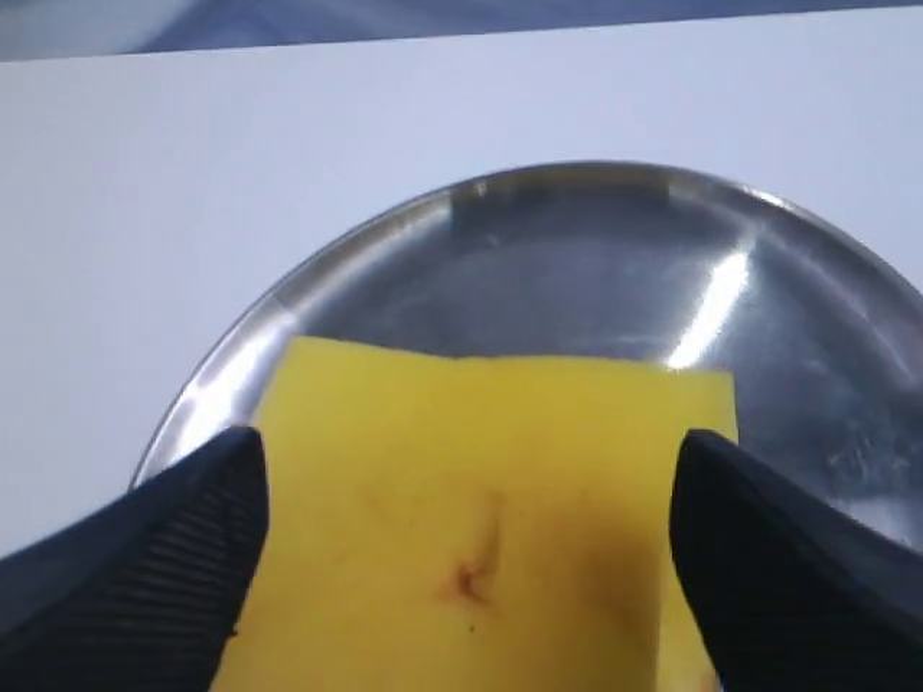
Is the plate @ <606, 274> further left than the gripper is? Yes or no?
No.

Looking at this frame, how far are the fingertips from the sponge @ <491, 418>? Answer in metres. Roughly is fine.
0.06 m.

